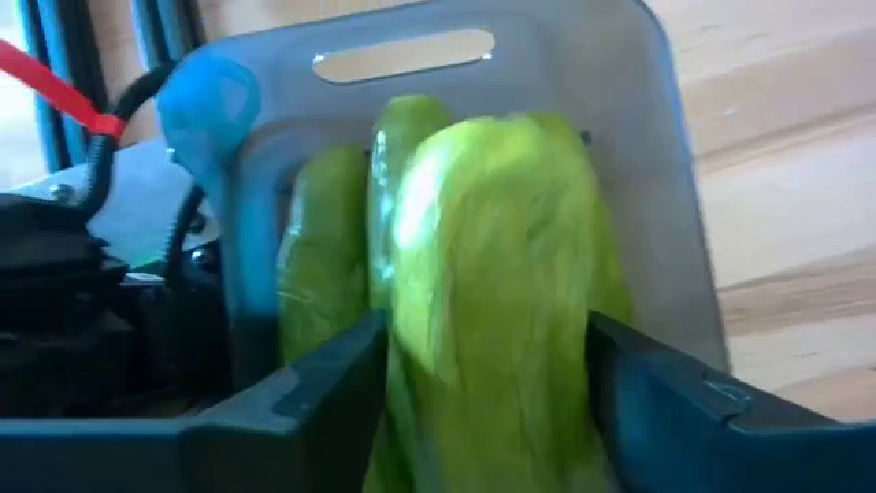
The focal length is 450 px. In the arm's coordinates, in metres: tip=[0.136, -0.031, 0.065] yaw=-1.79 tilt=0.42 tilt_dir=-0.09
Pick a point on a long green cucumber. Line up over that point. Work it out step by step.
Long green cucumber: at (493, 247)
Spot straight below the gripper: (482, 328)
Error right in the picture ≈ 0.001 m
Error up in the picture ≈ 0.019 m
Picture right, in the arm's axes = (cos(yaw), sin(yaw)) = (cos(-1.79), sin(-1.79)) = (-0.217, -0.976)
Picture up, in the arm's axes = (-sin(yaw), cos(yaw)) = (0.976, -0.217)
Move = error right · picture right + error up · picture up = 0.001 · (-0.217, -0.976) + 0.019 · (0.976, -0.217) = (0.018, -0.005) m
Goal = tip + move = (0.136, -0.031) + (0.018, -0.005) = (0.154, -0.036) m
Length of the move = √(0.018² + (-0.005)²) = 0.019 m
Lined up before the move (within 0.02 m)? 0.019 < 0.02, so yes
